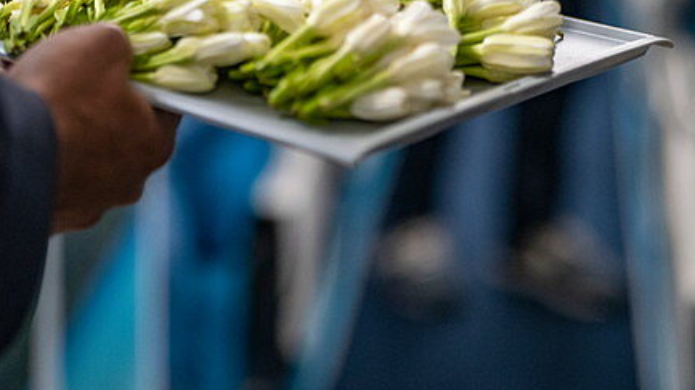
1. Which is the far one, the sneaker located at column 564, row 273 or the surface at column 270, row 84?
The sneaker located at column 564, row 273 lies farther out.
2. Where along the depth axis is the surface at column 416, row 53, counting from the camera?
Roughly 1.67 m.
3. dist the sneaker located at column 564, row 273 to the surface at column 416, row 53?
My estimate is 2.86 m.
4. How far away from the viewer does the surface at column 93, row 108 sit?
1.71 m from the camera.
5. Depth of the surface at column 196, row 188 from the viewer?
3.60 m from the camera.
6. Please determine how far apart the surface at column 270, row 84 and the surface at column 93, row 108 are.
The distance is about 0.12 m.
